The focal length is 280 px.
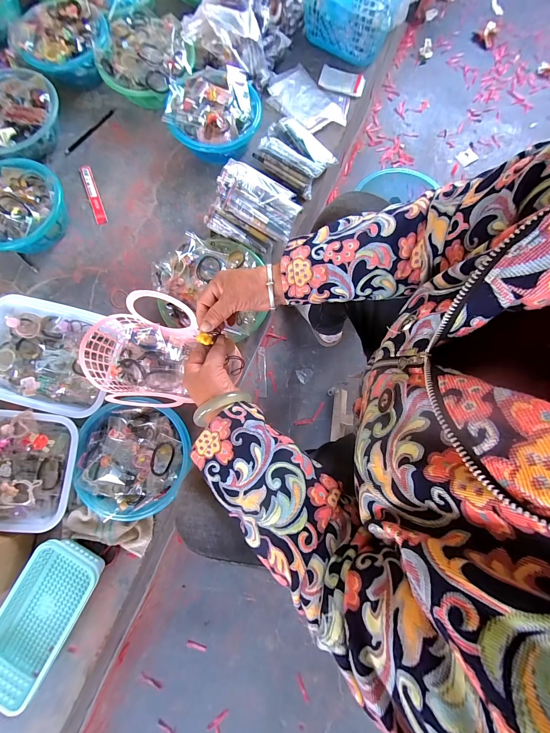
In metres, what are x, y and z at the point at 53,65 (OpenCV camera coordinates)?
(-0.559, -0.761, 0.719)

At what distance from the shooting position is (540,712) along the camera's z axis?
10.5 cm

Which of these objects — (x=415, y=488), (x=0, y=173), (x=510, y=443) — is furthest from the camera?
(x=0, y=173)

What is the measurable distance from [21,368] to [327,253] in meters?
0.653

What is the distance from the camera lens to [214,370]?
34.6 centimetres

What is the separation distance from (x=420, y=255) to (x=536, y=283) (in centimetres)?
21.3

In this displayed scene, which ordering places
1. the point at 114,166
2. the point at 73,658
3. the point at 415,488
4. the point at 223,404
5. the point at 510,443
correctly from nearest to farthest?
the point at 510,443 → the point at 415,488 → the point at 223,404 → the point at 73,658 → the point at 114,166

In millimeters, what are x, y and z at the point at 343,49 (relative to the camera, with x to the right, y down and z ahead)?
(193, -888, 795)

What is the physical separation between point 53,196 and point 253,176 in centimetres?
47.2

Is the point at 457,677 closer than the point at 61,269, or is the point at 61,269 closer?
the point at 457,677

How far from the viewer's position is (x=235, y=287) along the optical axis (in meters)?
0.352

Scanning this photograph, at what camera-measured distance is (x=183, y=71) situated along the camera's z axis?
0.721 meters

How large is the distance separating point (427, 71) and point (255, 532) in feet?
5.283

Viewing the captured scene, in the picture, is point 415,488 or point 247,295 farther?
point 247,295

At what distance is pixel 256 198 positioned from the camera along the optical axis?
1.945 feet

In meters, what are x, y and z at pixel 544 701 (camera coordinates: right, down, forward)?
(0.101, 0.126, 0.107)

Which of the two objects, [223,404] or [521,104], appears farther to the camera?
[521,104]

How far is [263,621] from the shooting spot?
72.9 centimetres

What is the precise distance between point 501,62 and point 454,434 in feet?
5.526

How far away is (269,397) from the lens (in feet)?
2.692

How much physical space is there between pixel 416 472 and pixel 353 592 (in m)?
0.107

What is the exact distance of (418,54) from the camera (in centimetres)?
108.3

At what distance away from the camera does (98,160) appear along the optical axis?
76.1 cm
